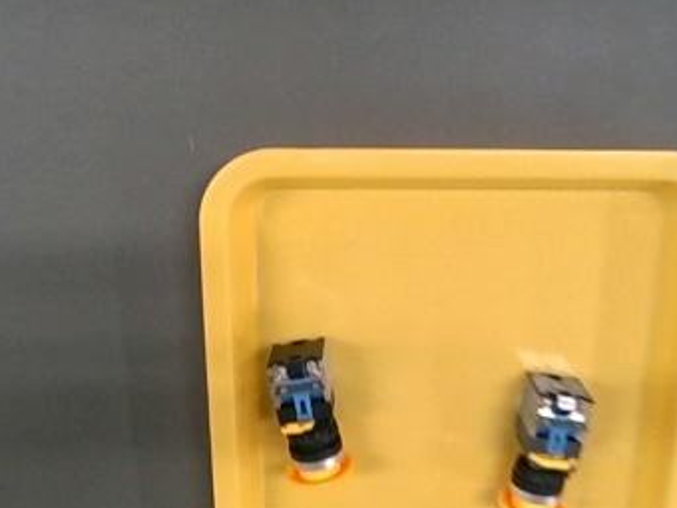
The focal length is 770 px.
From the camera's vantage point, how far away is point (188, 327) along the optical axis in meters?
0.432

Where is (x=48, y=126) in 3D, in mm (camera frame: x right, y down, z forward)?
(-153, -67, 407)

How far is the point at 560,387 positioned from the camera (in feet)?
1.360

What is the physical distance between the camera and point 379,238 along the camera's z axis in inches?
16.37

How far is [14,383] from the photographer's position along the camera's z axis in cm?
44.0

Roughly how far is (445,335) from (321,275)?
7.7 centimetres

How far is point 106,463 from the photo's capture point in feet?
1.482

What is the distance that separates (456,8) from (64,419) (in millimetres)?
315

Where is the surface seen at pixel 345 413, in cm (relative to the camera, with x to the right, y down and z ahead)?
(0.4, 9.2, 44.0)

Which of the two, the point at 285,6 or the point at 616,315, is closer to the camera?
the point at 285,6

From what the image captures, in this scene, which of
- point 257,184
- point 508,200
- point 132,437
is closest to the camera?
point 257,184

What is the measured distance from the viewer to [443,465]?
448 mm

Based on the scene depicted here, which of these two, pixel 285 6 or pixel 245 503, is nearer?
pixel 285 6

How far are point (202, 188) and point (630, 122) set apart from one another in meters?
0.226

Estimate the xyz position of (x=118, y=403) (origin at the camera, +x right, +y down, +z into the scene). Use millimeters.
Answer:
(-129, 88, 443)

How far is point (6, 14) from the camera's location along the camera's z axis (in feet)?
1.295

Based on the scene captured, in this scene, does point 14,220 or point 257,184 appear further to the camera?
point 14,220

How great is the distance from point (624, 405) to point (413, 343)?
0.127 meters

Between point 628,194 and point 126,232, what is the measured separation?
0.269 m

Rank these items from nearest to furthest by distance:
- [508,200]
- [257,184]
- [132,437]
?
1. [257,184]
2. [508,200]
3. [132,437]

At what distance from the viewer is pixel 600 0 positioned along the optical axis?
1.285ft

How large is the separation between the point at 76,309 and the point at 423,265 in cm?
19.5

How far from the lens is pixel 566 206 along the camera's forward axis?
1.352 feet
